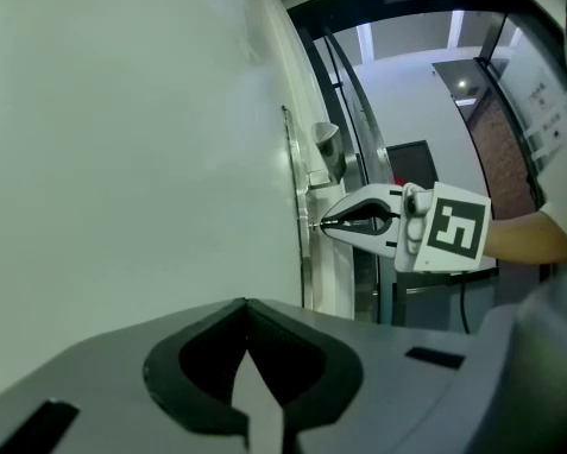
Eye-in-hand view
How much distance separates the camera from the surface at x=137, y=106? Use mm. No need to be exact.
55
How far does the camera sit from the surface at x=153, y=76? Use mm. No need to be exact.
60
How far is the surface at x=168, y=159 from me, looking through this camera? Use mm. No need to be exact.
72
